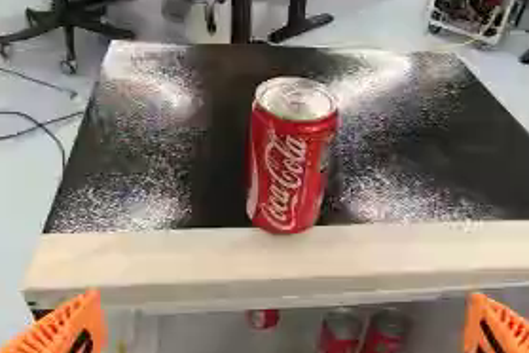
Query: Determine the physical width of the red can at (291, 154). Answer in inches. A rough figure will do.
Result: approximately 2 in
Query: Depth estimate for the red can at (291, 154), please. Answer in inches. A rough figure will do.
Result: approximately 12 in
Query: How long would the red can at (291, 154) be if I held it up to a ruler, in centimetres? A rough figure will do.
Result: approximately 11 cm
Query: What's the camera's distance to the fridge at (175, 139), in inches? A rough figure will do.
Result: approximately 17 in
